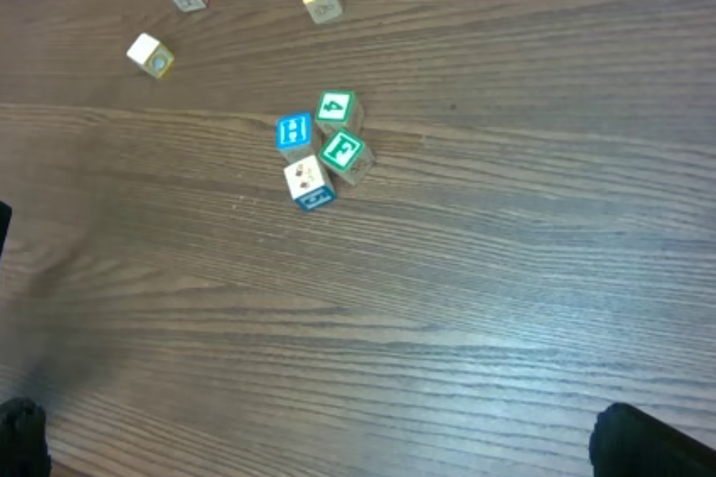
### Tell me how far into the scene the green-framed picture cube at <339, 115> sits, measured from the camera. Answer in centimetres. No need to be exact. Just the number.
45

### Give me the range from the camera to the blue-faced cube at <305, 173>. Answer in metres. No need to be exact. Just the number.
0.45

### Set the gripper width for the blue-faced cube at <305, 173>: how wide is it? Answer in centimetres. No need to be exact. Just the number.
3

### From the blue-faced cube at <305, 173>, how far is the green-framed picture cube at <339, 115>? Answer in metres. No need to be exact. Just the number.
0.06

